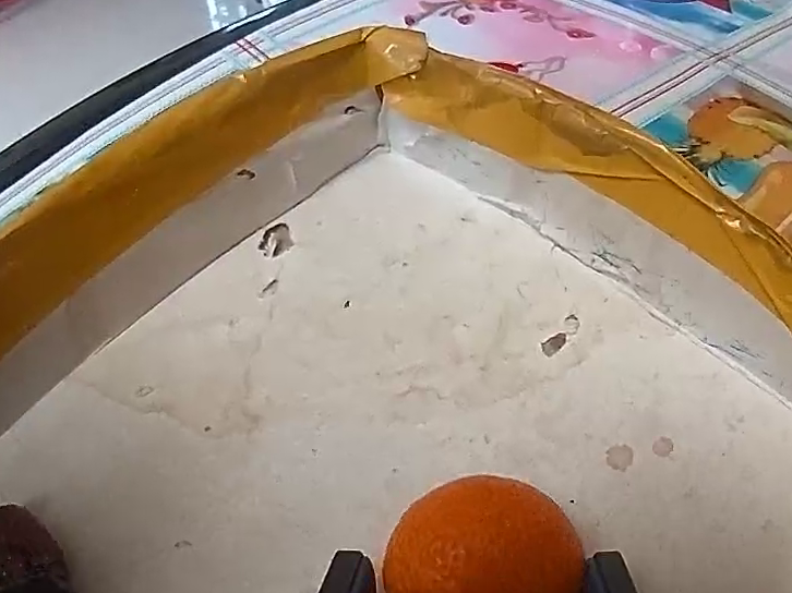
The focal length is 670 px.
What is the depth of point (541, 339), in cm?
16.4
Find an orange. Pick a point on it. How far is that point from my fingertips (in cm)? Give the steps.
Where the fingertips would meet: pixel (478, 581), depth ≈ 12.9 cm
Orange: pixel (480, 571), depth ≈ 10.5 cm
Ahead = object depth - fingertip depth = 10.5 - 12.9 = -2.4 cm
Right of the fingertips ≈ 0.0 cm
Down from the fingertips ≈ -0.8 cm
Straight-line distance = √(ahead² + right² + down²) = √((-2.4)² + 0.0² + (-0.8)²) = 2.5 cm
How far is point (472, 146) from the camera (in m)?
0.175
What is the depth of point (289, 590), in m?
0.132
